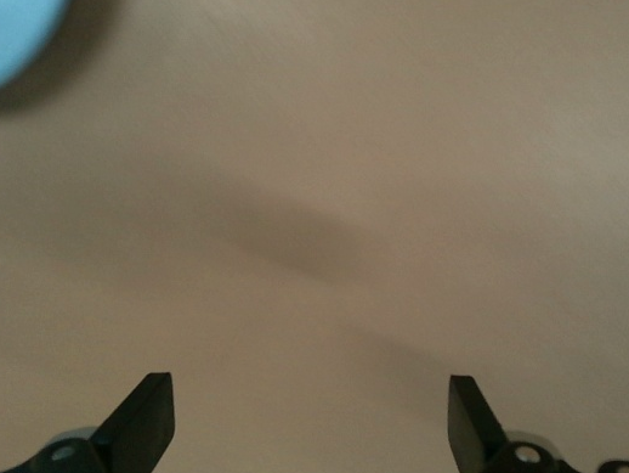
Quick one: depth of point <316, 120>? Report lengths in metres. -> 0.235 m from the camera.
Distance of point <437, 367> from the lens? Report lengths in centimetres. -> About 26.0 cm from the camera.
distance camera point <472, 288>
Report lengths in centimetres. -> It's about 24.5 cm away.
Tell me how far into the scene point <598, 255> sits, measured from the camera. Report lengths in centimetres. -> About 22.9 cm.
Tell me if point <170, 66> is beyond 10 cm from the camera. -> yes
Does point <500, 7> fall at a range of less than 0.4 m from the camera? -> yes
